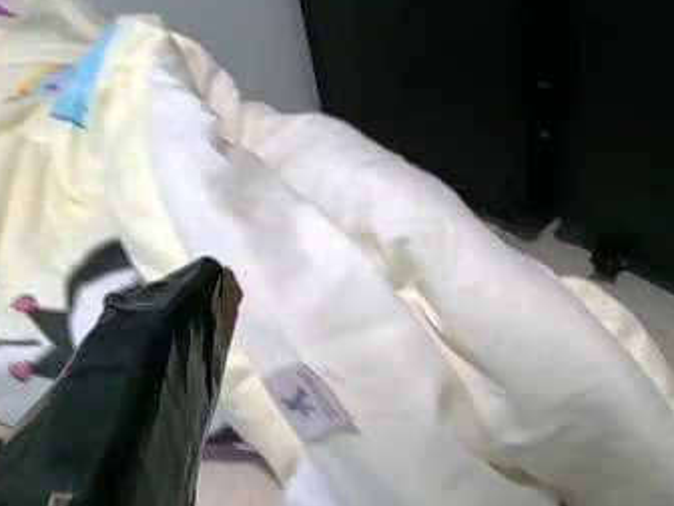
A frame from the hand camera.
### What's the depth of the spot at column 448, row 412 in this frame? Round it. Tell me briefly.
That's 16 in.

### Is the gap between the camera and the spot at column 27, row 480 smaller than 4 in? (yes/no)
yes

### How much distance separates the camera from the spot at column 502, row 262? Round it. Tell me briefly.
Close to 17 in.

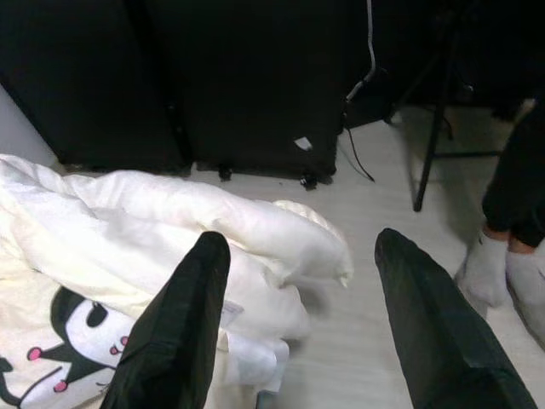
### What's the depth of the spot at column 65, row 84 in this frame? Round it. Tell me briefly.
That's 35 in.

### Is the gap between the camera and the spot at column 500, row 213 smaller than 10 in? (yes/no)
no

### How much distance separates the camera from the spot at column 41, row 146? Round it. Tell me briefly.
Close to 41 in.

